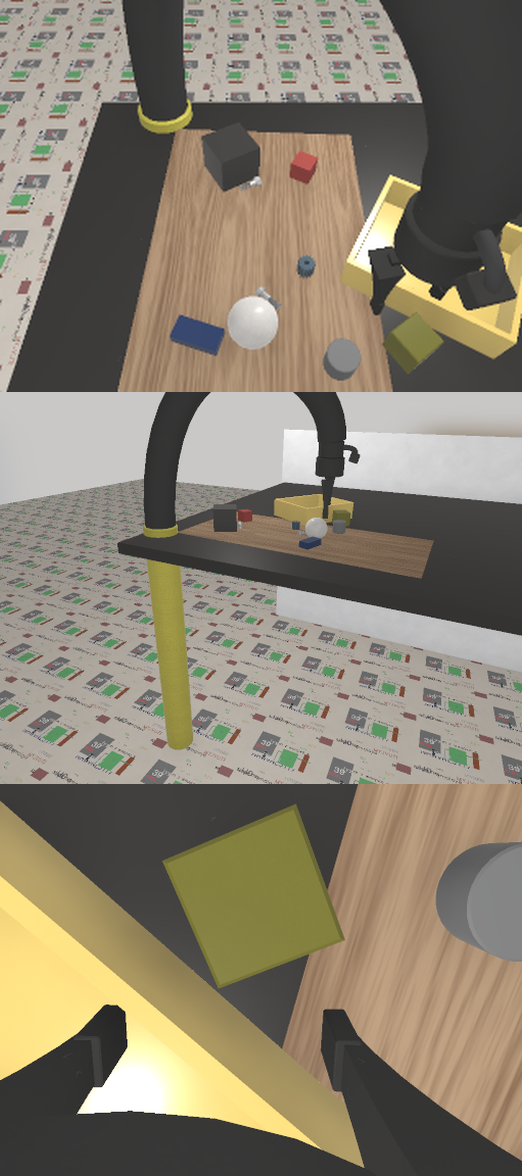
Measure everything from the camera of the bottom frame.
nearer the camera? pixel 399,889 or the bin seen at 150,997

bin seen at 150,997

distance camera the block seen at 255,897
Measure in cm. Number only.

13.6

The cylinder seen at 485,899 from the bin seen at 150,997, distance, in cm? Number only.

10.4

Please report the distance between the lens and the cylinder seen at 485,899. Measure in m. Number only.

0.144

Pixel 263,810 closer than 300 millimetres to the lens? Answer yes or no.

yes

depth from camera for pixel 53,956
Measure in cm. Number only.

18.1

